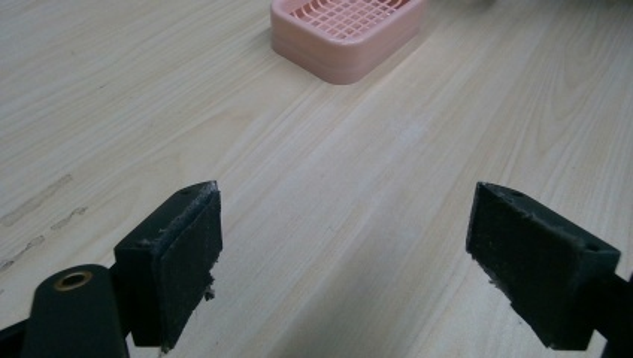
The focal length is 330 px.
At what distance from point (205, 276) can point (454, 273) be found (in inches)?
5.48

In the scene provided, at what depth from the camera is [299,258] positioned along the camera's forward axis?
0.175m

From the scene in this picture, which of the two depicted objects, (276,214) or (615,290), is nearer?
(615,290)

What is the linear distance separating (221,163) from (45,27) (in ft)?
0.720

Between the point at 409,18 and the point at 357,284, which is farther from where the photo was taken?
the point at 409,18

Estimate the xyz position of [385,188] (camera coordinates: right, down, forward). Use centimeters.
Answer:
(4.3, 0.6, 20.1)

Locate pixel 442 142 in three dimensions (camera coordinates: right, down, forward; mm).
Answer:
(87, -25, 223)

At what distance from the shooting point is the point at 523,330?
0.160 metres

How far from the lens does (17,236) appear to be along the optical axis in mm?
175

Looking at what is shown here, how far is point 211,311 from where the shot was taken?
0.521 feet

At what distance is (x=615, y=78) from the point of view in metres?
0.268

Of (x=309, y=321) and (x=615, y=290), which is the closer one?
(x=615, y=290)

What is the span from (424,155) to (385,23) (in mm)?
105

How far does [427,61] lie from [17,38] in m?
0.340

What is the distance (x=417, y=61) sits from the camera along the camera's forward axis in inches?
10.58

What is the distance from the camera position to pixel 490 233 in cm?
8.7

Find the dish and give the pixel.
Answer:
[344,33]

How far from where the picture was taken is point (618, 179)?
8.35 inches
